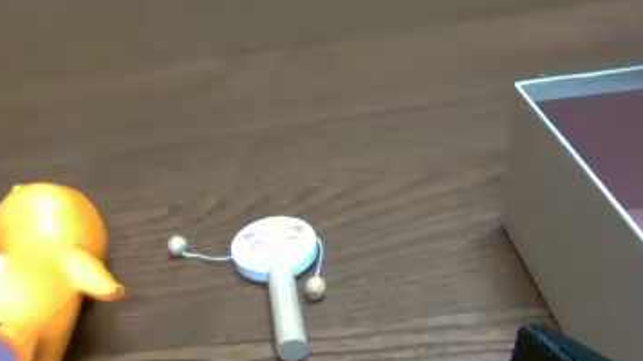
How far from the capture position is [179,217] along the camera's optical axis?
0.386 m

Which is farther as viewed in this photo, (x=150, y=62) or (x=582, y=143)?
(x=150, y=62)

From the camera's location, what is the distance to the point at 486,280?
0.323 meters

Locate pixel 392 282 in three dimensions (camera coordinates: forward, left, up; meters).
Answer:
(0.327, -0.036, -0.054)

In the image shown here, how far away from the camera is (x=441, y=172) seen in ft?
1.311

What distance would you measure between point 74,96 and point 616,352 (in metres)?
0.495

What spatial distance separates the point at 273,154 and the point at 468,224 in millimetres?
149

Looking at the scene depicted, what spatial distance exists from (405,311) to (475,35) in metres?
0.338

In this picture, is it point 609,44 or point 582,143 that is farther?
point 609,44

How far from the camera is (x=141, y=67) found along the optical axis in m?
0.588

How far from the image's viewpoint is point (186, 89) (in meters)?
0.538

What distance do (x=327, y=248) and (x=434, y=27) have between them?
0.322 metres

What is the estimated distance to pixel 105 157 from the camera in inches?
17.86

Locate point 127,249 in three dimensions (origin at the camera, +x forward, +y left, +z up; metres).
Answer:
(0.363, 0.124, -0.044)

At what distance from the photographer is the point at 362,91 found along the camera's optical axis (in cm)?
49.9

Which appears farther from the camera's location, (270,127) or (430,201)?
(270,127)

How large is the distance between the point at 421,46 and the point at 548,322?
322 mm

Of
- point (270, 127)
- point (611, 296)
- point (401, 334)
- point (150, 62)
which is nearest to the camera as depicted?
point (611, 296)

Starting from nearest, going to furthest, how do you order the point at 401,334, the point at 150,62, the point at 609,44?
the point at 401,334 → the point at 609,44 → the point at 150,62

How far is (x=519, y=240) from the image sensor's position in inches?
13.08

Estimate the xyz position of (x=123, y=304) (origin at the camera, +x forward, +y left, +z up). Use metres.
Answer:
(0.326, 0.113, -0.071)

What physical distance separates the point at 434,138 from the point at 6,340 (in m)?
0.308

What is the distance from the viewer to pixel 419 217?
1.203ft
